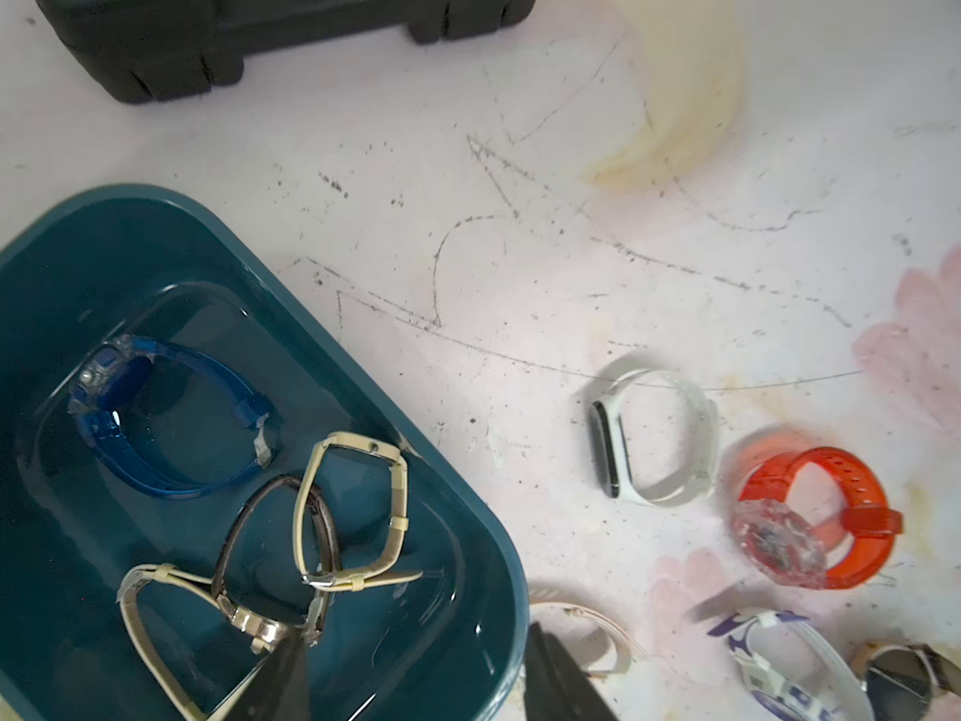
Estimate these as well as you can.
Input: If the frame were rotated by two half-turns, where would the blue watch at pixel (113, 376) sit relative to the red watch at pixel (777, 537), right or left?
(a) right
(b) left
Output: b
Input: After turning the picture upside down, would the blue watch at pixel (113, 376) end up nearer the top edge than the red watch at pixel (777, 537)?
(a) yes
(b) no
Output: b
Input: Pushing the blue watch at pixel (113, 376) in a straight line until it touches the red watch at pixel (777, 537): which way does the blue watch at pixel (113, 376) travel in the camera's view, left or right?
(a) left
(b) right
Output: b
